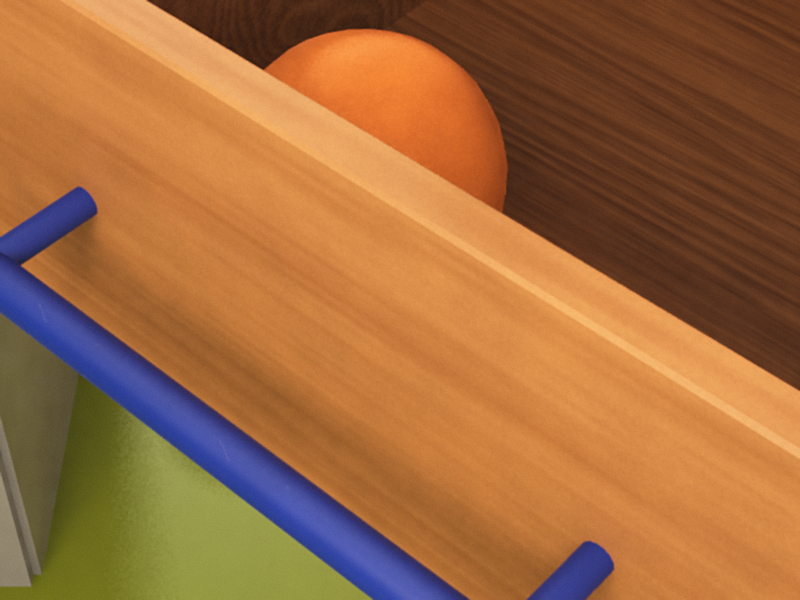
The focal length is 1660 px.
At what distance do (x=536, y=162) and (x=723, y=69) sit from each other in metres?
0.075

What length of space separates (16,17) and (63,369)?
1.393 feet

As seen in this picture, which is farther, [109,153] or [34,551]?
[34,551]

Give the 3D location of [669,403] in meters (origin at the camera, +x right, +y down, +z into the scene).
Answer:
(0.045, 0.017, 0.278)

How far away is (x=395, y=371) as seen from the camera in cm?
33.4

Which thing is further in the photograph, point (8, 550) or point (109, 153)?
point (8, 550)

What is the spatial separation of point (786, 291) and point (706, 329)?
27 millimetres

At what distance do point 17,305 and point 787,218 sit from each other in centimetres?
22.4

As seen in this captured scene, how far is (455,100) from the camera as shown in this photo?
40.4 centimetres

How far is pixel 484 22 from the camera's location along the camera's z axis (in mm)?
533

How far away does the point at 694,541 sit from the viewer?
29.5 centimetres

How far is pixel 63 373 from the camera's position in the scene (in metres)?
0.769

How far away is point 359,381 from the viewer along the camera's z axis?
346 mm

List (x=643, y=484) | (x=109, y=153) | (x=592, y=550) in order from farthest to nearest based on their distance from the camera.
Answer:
1. (x=109, y=153)
2. (x=592, y=550)
3. (x=643, y=484)

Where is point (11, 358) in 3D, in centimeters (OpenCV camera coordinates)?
(-15.6, 2.3, 66.6)

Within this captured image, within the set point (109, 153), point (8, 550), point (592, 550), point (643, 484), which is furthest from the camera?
point (8, 550)

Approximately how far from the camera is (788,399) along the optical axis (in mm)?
270

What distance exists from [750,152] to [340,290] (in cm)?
20.1

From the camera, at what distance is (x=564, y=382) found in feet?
0.969

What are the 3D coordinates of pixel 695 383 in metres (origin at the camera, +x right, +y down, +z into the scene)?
(0.048, 0.014, 0.272)

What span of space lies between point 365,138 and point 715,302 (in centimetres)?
16.6

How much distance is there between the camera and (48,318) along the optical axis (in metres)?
0.356
